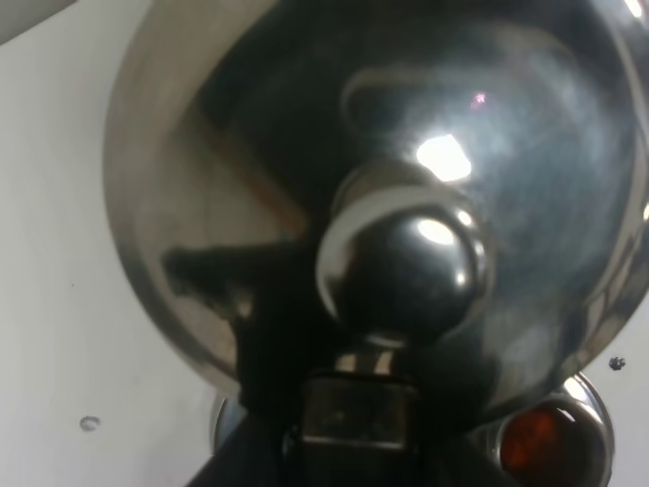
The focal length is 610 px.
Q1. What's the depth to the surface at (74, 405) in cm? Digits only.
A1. 32.6

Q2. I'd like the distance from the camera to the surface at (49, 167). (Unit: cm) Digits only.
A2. 34.3

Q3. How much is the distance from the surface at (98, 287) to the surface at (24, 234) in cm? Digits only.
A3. 4.9

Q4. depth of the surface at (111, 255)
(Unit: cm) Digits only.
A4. 33.6

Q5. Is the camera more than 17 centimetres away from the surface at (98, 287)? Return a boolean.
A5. true

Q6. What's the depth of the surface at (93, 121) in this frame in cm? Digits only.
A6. 35.0

